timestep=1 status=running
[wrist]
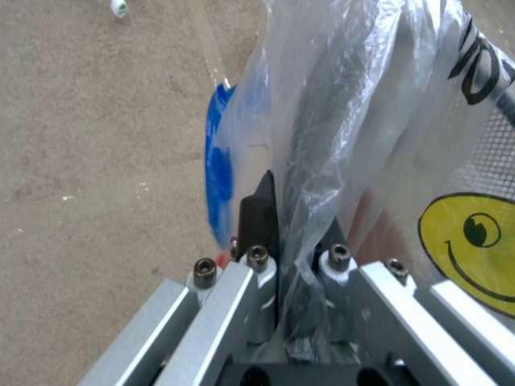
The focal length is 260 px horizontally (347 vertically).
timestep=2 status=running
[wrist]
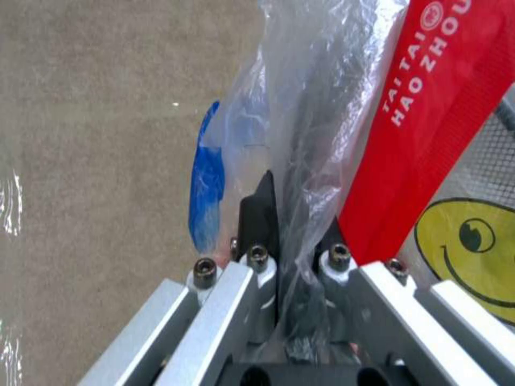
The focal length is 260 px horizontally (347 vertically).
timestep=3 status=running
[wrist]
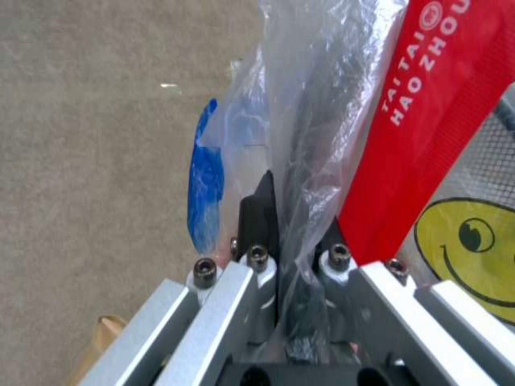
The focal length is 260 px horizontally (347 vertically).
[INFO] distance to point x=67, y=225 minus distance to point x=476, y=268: 28 cm
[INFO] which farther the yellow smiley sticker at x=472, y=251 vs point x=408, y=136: The yellow smiley sticker at x=472, y=251
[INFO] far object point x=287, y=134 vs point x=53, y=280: Point x=53, y=280
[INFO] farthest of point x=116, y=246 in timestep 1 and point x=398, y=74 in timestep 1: Point x=116, y=246 in timestep 1
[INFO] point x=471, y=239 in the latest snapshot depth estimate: 17 cm
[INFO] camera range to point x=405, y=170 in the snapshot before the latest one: 8 cm
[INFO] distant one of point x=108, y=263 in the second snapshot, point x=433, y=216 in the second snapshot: Point x=108, y=263 in the second snapshot
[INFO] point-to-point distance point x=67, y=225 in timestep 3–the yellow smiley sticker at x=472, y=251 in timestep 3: 55 cm
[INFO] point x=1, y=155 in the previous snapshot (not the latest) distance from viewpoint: 47 cm
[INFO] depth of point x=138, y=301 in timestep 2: 46 cm
